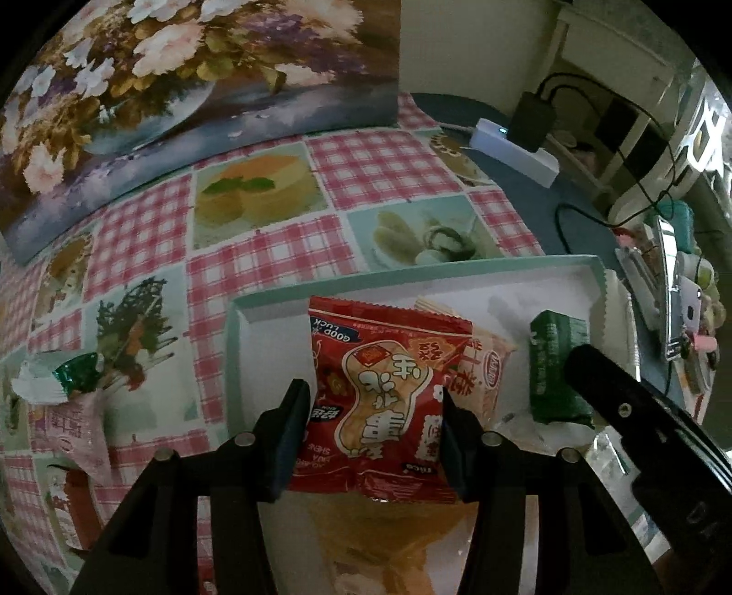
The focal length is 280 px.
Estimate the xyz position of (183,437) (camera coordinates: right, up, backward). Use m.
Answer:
(-0.108, -0.074, -0.130)

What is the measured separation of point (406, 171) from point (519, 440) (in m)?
0.238

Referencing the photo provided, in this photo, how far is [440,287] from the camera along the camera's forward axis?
173 mm

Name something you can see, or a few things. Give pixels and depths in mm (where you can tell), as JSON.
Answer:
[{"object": "pink packet", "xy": [76, 421]}, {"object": "white-green wrapper", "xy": [60, 375]}, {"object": "red peanut snack bag", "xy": [389, 394], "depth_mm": 92}, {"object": "pale green tray", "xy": [412, 273], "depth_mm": 158}, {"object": "green packet", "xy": [556, 366], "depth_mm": 138}, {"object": "pink-and-white packet", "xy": [487, 366]}]

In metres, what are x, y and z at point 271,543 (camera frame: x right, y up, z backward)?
(-0.051, -0.127, -0.109)

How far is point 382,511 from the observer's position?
0.119m

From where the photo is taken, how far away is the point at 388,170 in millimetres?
234

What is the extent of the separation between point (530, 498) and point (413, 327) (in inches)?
5.09

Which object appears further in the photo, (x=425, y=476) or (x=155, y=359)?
(x=155, y=359)

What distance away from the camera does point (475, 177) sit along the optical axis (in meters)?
0.244

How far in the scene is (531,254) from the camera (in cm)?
20.9

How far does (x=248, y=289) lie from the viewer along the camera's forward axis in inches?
6.83

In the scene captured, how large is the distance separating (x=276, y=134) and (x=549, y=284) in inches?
11.77

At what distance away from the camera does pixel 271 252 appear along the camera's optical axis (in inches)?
7.33

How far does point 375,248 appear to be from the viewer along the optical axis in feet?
0.639

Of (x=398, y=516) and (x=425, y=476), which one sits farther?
(x=398, y=516)

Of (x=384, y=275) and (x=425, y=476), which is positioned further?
(x=384, y=275)

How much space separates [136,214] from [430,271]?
0.908ft
